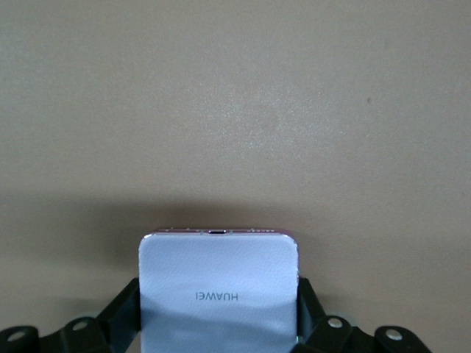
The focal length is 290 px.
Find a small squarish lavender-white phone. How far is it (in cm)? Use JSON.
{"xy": [218, 290], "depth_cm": 12.7}
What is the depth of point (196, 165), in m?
0.14
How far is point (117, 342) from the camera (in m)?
0.12
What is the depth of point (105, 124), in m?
0.14
